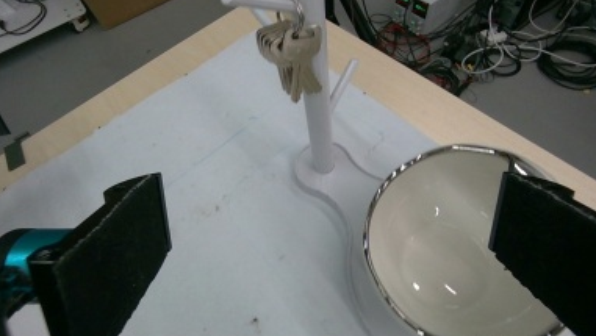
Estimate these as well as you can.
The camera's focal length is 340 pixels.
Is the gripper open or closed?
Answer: Open
So how far away from us is the white stand near <318, 124> in this picture (cm)?
Answer: 27.4cm
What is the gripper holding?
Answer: Nothing
How far is point <191, 164> from where the picture was taken (cm)?
Answer: 37.4cm
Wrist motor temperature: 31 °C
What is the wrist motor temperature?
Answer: The wrist motor temperature is 31 °C.
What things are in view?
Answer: Keys, white stand, bowl, table, cables, black gripper fingers
Quick one: point <402, 172> or point <2, 3>, which is farther out from the camera?
Answer: point <2, 3>
Given 57cm, is the bowl near <454, 258> nearer the camera than that? (Y/N)
Answer: Y
